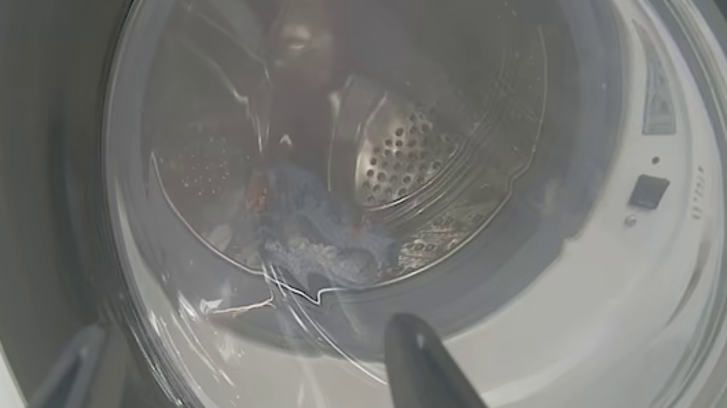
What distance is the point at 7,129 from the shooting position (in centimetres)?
34.0

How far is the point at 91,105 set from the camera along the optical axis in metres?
0.356

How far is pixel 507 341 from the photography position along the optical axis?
0.505 m

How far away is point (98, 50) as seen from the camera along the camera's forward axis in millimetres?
347

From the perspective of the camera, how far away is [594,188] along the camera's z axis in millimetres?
467

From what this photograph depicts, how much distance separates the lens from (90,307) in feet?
1.208

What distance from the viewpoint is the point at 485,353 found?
50.5 centimetres
